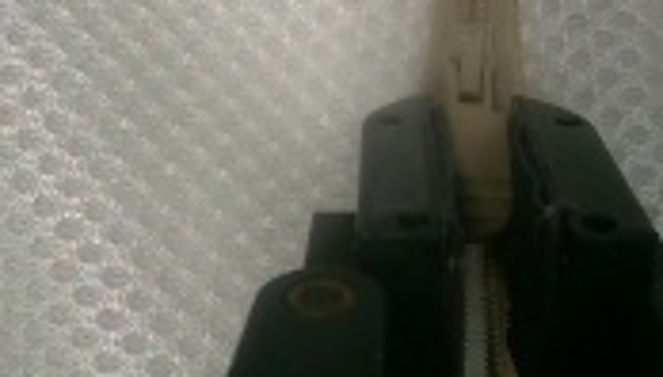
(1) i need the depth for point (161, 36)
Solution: That's 4.6 in.
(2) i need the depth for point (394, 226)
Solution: That's 2.9 in.
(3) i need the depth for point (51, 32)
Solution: That's 4.5 in.
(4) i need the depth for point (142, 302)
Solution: That's 4.6 in.
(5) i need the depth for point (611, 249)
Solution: That's 2.7 in.
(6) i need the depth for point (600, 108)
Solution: That's 4.6 in.
